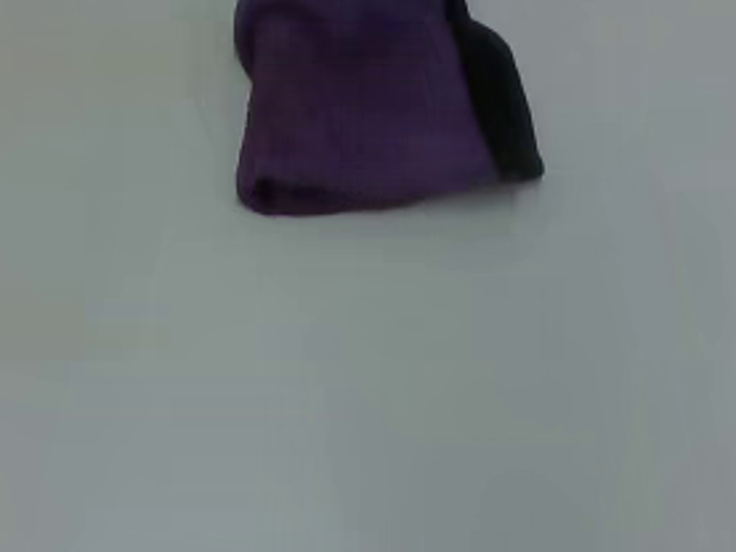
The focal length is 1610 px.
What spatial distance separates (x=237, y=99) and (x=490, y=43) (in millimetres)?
98

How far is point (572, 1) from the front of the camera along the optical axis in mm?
656

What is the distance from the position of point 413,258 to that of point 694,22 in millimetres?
163

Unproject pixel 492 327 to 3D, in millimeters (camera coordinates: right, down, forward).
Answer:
(43, 18, 567)

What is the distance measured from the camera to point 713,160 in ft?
2.022

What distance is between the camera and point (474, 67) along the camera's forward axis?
616 millimetres

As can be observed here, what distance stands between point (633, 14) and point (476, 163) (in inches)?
4.24

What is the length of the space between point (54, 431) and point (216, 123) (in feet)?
0.467

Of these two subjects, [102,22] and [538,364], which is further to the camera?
[102,22]

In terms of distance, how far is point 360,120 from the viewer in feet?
1.956

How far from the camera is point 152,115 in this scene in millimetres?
607

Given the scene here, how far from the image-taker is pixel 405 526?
52.1cm

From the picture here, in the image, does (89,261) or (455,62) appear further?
(455,62)

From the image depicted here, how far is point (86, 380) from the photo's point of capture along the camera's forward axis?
1.773 feet

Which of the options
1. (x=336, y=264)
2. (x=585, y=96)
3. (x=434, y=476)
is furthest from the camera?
(x=585, y=96)

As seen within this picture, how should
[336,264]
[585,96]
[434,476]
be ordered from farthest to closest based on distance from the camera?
[585,96] > [336,264] > [434,476]

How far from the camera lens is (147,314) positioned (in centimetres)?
55.7

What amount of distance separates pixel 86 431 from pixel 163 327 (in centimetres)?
4.8

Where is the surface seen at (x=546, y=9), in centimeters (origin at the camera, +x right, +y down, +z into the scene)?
(7.0, -10.5, 65.2)

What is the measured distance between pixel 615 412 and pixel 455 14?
17.6 centimetres

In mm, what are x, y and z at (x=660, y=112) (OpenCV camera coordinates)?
(110, -62, 627)

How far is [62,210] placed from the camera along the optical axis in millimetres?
579
